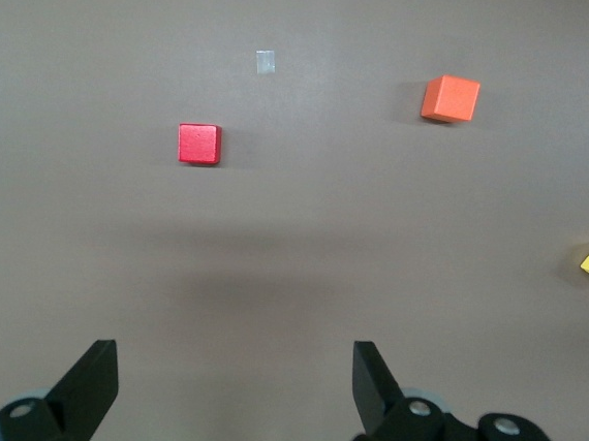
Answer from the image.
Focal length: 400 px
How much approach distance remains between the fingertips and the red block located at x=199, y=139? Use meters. About 0.356 m.
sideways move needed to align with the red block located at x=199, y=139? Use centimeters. Left by 6.9 cm.
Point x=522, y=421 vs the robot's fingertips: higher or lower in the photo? Lower.
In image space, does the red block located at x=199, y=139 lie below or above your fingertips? Above.
